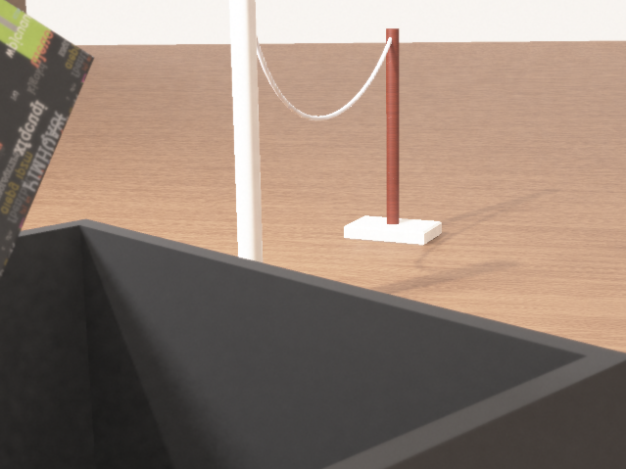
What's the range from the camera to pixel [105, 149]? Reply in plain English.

Looking through the camera, pixel [105, 149] is about 186.4 centimetres away.

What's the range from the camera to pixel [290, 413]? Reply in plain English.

Looking through the camera, pixel [290, 413] is about 38.5 centimetres away.

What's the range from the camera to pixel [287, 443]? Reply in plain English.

Looking through the camera, pixel [287, 443] is about 38.9 centimetres away.

